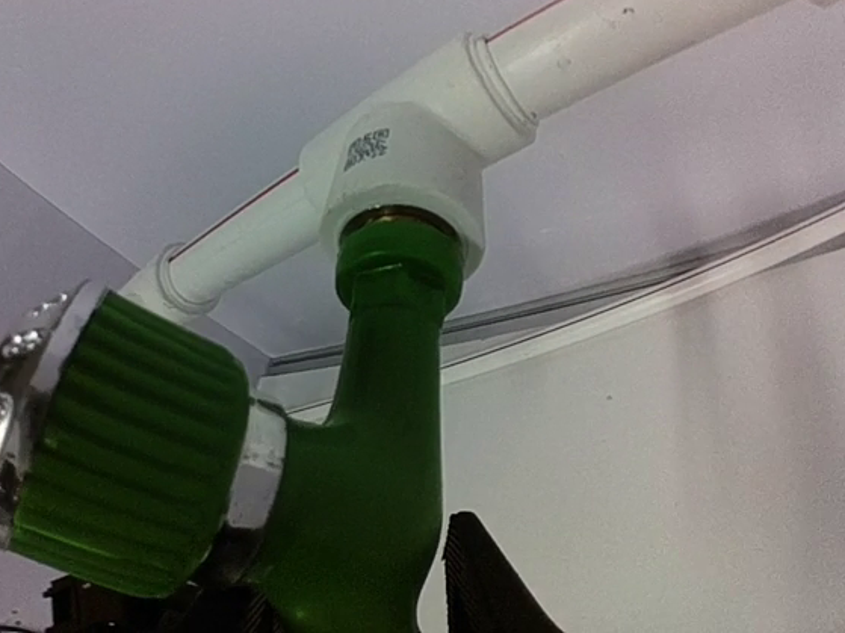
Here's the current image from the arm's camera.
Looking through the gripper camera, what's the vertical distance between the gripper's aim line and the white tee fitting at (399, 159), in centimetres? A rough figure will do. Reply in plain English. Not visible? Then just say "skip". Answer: The TCP, moving up or down in the tool frame to center on the white tee fitting at (399, 159), needs to go 6cm up.
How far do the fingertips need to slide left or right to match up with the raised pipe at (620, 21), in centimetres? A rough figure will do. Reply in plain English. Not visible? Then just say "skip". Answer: The TCP must translate sideways to align with the raised pipe at (620, 21), by 5cm right.
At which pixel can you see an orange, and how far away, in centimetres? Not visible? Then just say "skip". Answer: skip
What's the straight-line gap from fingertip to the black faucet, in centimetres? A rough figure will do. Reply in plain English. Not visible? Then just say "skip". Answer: skip
